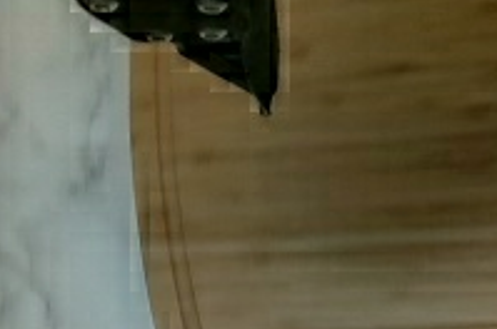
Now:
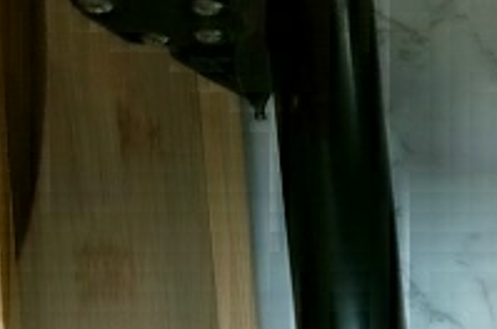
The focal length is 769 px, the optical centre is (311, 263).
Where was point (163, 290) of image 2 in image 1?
out of view
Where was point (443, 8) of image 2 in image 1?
[15, 107]
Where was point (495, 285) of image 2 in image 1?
[32, 245]
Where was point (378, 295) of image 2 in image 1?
out of view
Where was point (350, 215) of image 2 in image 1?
out of view
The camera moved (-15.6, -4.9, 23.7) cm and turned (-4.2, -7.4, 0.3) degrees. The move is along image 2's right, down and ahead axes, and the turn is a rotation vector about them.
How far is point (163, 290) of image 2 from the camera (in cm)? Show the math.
Match in image 1: out of view, so can't triangulate
Depth ≈ 18.1 cm
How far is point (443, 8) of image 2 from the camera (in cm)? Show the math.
Match in image 1: (15, 107)
Lens distortion: small
Corrected for the turn = (15, 107) rotated by (4.2, 7.4, -0.3) degrees = (119, 56)
Disparity in x = 119 - 443 = -324 px
Pixels from centre = 119 - 311 = -192 px
Depth = (focal length · move right - pixels from centre · move ahead) / disparity = (769 · (-15.6) - (-192) · 23.7) / (-324) = (-11996.4 - (-4550.4)) / (-324) = -7446 / (-324) = 23.0 cm
